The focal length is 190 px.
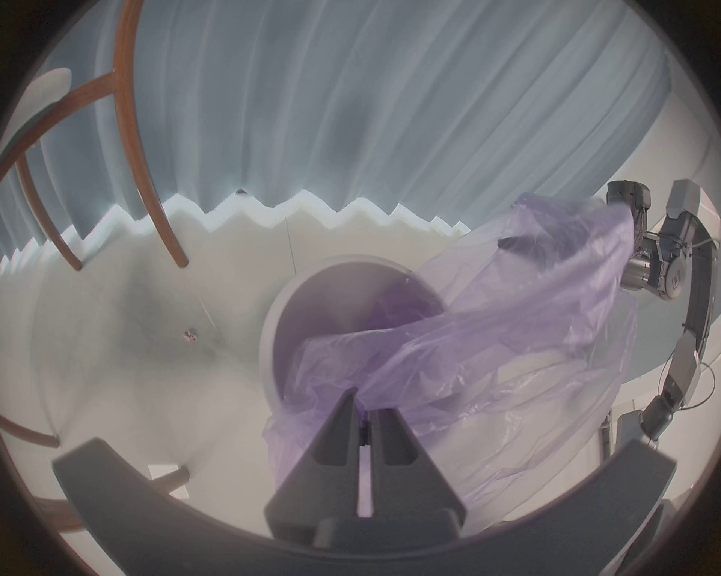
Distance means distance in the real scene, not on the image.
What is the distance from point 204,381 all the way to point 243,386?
0.244 feet

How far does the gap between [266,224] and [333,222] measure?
21.1 centimetres

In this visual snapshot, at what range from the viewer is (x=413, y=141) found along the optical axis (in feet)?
1.596

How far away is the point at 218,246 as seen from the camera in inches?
16.14

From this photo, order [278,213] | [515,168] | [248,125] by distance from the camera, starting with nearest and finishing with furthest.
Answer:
[248,125], [278,213], [515,168]

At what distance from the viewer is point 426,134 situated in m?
0.454

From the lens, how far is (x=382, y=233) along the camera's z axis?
0.677 meters

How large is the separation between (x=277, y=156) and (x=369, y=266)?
0.362m

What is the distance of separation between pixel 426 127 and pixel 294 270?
544mm

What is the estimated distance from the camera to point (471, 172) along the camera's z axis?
22.70 inches

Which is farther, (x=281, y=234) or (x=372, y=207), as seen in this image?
(x=372, y=207)

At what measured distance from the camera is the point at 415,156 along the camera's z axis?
512 millimetres

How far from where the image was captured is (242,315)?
0.359 m

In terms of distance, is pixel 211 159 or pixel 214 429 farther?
pixel 211 159

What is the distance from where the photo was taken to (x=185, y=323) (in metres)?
0.299

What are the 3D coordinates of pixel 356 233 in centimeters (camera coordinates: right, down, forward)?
(-1.3, -18.0, 62.3)

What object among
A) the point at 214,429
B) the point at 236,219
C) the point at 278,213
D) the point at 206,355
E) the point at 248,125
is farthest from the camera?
the point at 278,213

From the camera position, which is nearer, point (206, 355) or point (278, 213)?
point (206, 355)

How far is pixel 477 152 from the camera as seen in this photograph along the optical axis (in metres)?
0.515

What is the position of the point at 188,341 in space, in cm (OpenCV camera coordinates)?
(-32.9, 10.2, 28.7)

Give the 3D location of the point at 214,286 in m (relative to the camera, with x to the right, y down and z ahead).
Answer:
(-0.318, -0.003, 0.361)

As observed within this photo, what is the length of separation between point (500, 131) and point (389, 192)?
0.438 m

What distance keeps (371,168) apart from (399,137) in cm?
13.6
